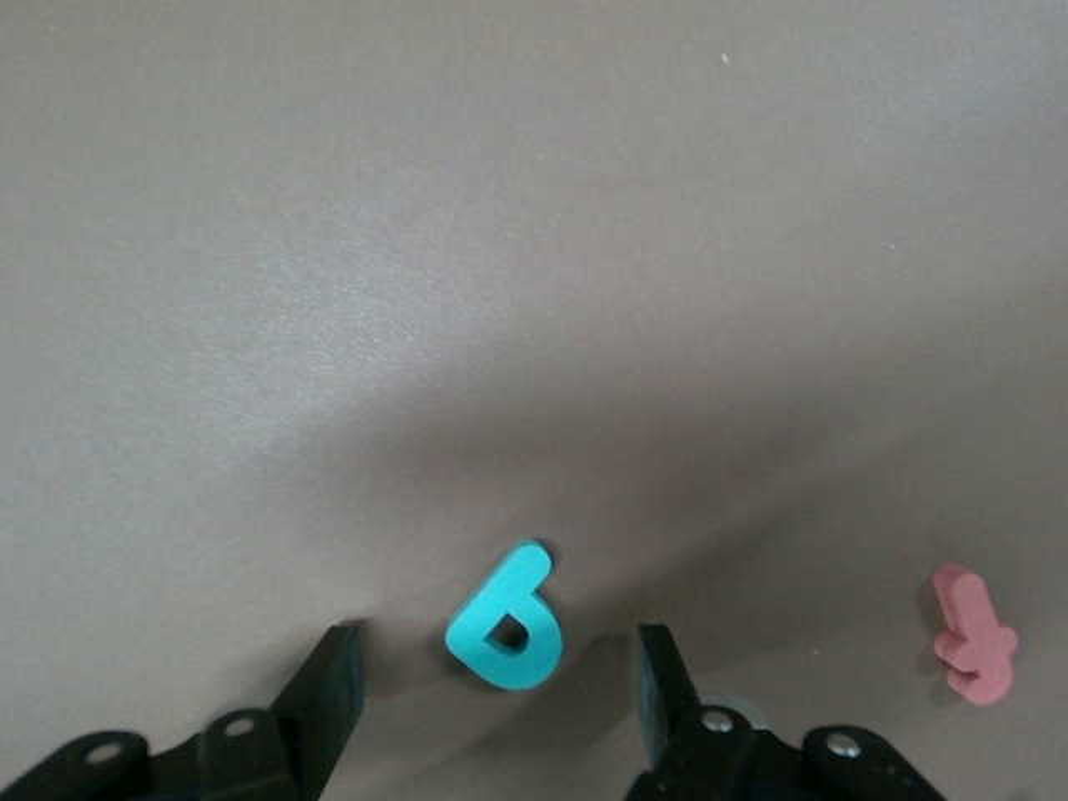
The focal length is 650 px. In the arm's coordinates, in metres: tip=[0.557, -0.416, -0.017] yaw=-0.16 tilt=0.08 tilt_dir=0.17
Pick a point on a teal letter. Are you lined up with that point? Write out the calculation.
Teal letter: pixel (506, 619)
Spot straight below the gripper: (498, 652)
Gap right in the image ≈ 0.002 m
Gap up in the image ≈ 0.011 m
Image right, in the arm's axes = (cos(yaw), sin(yaw)) = (cos(-0.16), sin(-0.16)) = (0.987, -0.159)
Image up, in the arm's axes = (-sin(yaw), cos(yaw)) = (0.159, 0.987)
Move = gap right · image right + gap up · image up = 0.002 · (0.987, -0.159) + 0.011 · (0.159, 0.987) = (0.004, 0.011) m
Target = tip + move = (0.557, -0.416) + (0.004, 0.011) = (0.561, -0.405) m
Length of the move = √(0.004² + 0.011²) = 0.012 m
Lined up (within 0.02 m)? 0.012 < 0.02, so yes
